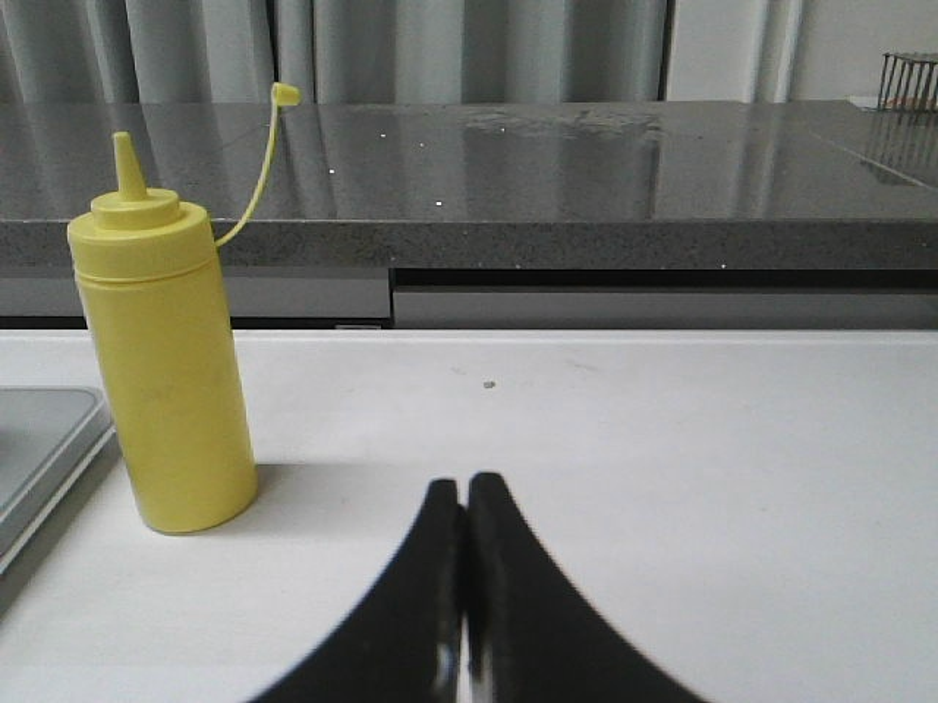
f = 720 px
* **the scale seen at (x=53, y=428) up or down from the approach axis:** Down.
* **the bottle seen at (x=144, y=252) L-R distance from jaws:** Left: 14.2cm.
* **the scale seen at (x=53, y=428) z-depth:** 40.7cm.
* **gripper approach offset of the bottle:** 20.6cm.
